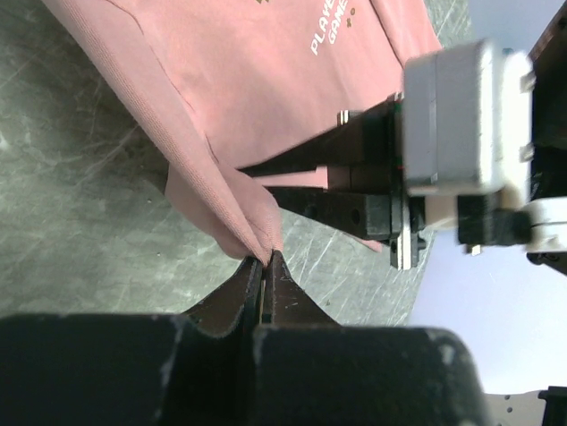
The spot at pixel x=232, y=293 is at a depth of 9.4 cm.
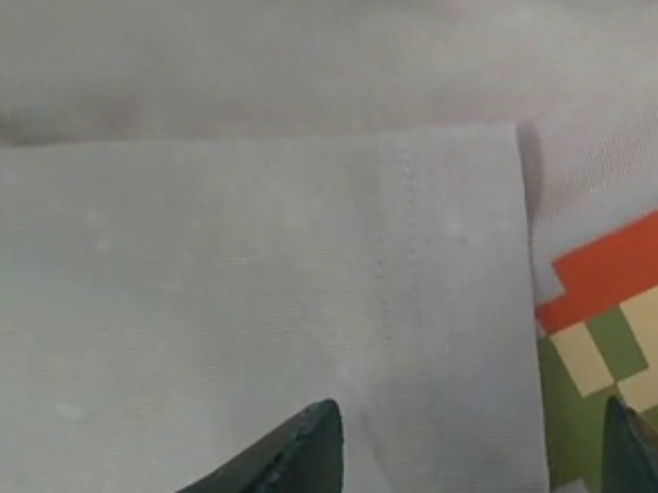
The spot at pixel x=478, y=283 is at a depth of 15.8 cm.
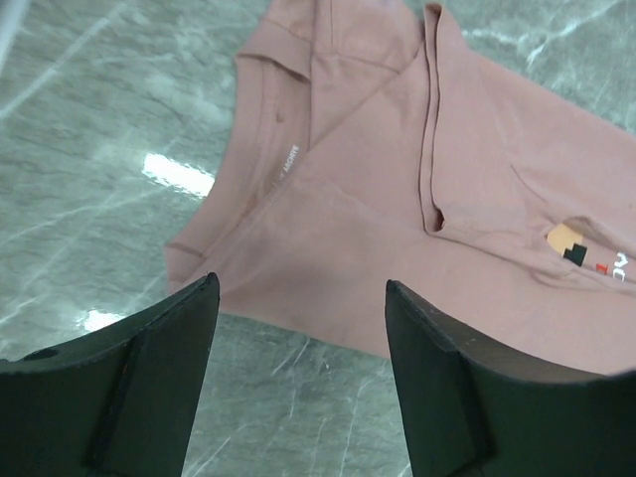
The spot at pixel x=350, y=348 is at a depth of 27.7 cm.
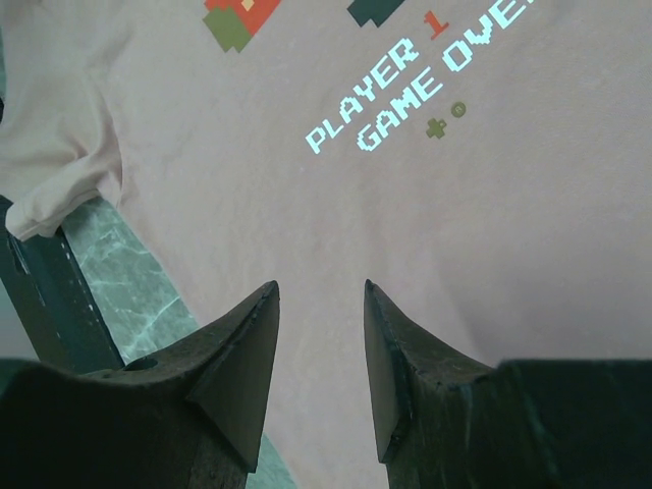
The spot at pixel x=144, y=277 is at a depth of 33.2 cm.
